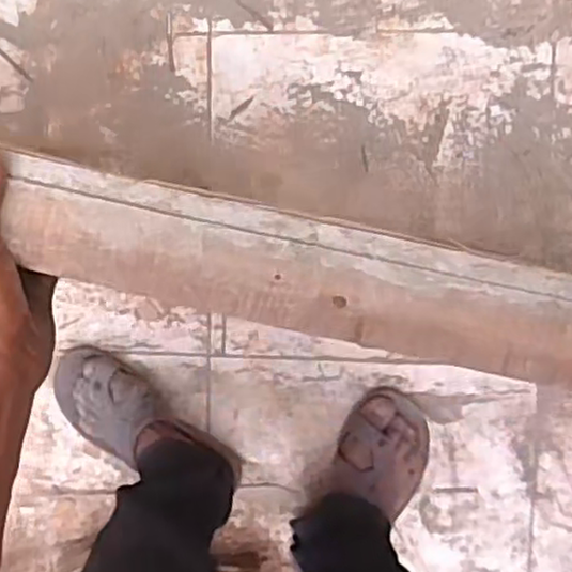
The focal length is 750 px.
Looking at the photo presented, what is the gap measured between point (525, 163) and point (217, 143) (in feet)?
1.172

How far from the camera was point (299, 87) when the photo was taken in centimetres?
87.5

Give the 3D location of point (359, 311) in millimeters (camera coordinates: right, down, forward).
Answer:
(42, 14, 460)

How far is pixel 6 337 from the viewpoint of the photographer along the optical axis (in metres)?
0.414

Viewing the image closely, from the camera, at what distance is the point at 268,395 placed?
958mm

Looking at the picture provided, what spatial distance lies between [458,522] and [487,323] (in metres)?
0.603

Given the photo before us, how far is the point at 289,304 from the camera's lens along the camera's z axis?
1.495 ft

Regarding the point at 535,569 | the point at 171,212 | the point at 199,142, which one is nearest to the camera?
the point at 171,212

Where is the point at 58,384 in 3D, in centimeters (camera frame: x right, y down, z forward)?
(-28.4, 12.1, 92.8)

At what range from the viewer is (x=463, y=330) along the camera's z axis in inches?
18.29

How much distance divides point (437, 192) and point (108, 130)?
400 mm

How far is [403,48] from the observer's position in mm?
869

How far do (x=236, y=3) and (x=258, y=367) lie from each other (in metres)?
0.443

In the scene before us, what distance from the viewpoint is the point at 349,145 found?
2.932ft

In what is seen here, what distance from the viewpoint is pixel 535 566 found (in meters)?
1.021

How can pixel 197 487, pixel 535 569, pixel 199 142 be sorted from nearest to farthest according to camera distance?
pixel 197 487 < pixel 199 142 < pixel 535 569

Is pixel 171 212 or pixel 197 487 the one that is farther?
pixel 197 487

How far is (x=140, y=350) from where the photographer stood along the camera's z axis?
948 millimetres

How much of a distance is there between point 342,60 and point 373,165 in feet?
0.423

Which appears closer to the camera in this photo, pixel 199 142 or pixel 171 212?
pixel 171 212

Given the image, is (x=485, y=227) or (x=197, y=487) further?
(x=485, y=227)

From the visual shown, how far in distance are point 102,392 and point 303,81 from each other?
44.5 centimetres

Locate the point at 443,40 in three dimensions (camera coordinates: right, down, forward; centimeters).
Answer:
(18.0, -28.4, 86.5)
